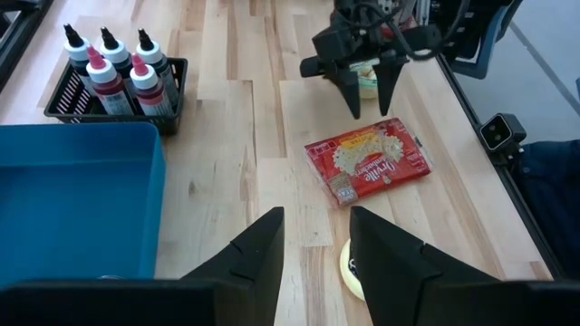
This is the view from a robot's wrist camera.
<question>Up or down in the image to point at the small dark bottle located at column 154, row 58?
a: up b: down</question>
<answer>a</answer>
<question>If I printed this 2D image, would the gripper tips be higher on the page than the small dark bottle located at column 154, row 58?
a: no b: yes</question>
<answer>a</answer>
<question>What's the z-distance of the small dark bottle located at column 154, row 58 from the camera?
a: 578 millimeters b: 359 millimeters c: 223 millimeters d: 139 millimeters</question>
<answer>b</answer>
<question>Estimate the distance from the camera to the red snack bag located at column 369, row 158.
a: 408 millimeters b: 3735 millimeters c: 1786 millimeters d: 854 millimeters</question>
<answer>a</answer>
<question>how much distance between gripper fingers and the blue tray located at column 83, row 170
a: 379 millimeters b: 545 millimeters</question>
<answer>a</answer>
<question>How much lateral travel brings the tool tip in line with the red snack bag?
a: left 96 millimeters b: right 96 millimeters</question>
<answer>b</answer>
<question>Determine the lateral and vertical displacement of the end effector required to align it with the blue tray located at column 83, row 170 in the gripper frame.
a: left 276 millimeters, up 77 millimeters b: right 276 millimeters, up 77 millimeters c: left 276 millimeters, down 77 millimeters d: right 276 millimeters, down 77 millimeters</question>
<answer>c</answer>
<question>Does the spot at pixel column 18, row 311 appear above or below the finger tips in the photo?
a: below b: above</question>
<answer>a</answer>
